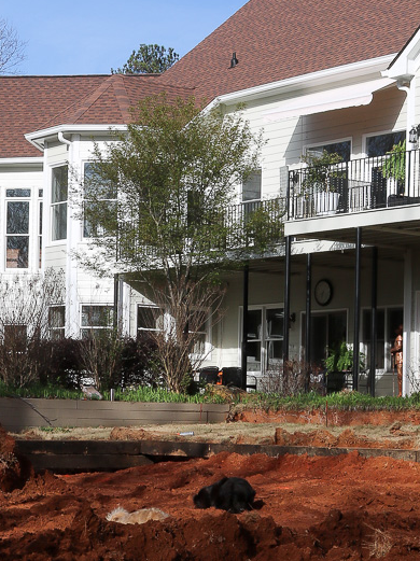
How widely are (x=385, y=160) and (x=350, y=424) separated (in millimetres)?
7774

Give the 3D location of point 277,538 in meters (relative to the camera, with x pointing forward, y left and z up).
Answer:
(6.22, -0.40, -1.54)

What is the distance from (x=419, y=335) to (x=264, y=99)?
22.5 ft

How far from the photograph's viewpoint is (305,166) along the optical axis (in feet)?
77.4

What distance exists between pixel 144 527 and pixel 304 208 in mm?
16942

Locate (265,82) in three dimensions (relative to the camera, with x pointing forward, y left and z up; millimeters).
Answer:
(24499, -1228, 4418)

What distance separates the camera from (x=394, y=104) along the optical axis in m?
22.6

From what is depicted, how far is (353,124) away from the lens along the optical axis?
916 inches

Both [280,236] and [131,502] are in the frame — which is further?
[280,236]

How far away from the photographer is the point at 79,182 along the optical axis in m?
25.5

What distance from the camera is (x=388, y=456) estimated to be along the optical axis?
11585mm

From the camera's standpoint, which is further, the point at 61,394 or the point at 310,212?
the point at 310,212

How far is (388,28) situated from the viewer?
23492 mm

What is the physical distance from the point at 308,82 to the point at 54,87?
425 inches

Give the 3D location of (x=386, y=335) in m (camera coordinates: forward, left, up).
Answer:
(23.23, -3.81, -1.20)

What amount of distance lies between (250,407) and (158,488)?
22.2ft

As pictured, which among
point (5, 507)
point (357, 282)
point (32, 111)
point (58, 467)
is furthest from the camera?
point (32, 111)

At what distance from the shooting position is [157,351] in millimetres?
20412

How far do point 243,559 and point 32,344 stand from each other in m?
13.4

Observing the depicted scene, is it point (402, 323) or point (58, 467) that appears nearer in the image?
point (58, 467)

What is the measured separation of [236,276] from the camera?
2575 centimetres

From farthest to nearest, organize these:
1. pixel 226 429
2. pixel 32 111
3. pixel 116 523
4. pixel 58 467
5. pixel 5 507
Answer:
1. pixel 32 111
2. pixel 226 429
3. pixel 58 467
4. pixel 5 507
5. pixel 116 523

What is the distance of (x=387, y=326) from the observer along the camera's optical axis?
23315 mm
